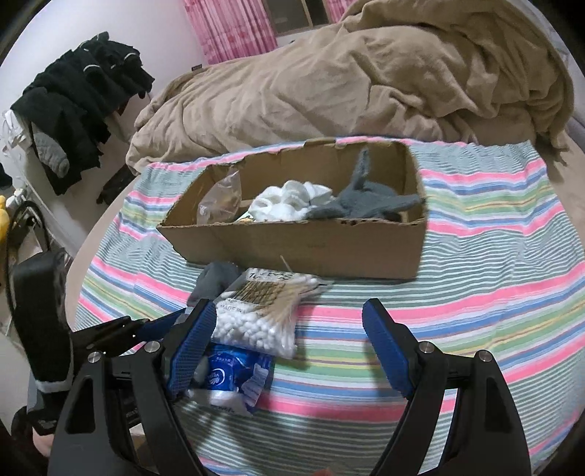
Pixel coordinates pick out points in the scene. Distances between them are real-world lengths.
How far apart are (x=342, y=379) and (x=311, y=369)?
0.083 feet

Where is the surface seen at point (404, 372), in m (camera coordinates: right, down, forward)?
(0.041, 0.047, 0.062)

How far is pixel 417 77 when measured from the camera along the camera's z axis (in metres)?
0.24

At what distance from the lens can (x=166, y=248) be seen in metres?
0.30

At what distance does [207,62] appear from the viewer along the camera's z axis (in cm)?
205.3

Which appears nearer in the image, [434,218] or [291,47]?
[434,218]

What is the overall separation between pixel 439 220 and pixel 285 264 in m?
0.17

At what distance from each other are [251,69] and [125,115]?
1428 millimetres

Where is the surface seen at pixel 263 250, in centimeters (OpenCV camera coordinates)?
(-2.2, 0.8, 18.6)

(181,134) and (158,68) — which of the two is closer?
(181,134)

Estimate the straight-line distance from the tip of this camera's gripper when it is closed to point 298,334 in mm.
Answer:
58

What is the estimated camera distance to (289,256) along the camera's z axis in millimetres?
184

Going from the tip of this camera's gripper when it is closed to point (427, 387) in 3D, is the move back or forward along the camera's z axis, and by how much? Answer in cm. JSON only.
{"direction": "back", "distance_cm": 7.9}

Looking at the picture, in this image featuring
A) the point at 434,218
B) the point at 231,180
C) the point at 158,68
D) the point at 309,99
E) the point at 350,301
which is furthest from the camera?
the point at 158,68

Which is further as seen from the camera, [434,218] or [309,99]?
[309,99]

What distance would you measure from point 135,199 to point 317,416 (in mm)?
472

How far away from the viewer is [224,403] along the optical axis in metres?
0.11

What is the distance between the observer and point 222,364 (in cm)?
13.3

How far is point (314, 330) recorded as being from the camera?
0.17 metres

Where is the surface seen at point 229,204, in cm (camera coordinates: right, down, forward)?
(-6.9, -4.1, 25.2)

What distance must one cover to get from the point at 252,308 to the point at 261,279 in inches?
1.44

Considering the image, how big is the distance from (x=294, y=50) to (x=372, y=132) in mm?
352

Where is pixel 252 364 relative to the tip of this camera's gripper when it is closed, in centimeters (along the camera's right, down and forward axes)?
(-2.8, 5.1, 1.2)

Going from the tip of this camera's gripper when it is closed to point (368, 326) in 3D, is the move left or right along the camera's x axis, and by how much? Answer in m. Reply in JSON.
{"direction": "right", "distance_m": 0.040}

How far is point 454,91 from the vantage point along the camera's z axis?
0.22 metres

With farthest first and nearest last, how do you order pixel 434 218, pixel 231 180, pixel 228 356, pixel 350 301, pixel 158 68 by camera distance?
pixel 158 68 → pixel 231 180 → pixel 434 218 → pixel 350 301 → pixel 228 356

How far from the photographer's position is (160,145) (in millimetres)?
529
